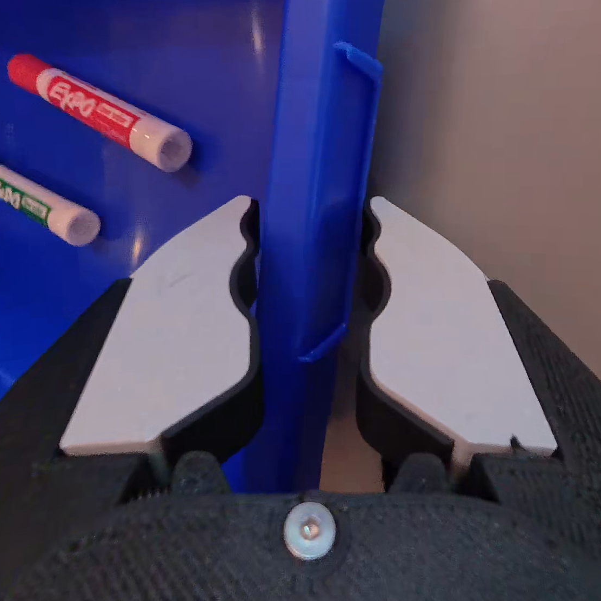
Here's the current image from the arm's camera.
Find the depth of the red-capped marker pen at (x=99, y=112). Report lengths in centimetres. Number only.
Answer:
17.4
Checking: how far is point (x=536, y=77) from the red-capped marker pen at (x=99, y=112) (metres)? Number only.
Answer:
0.164
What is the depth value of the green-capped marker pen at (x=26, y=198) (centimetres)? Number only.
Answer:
21.8
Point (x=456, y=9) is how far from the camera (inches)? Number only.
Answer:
4.6
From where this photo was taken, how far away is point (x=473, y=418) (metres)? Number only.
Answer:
0.069
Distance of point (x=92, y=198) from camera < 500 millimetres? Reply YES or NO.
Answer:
YES.
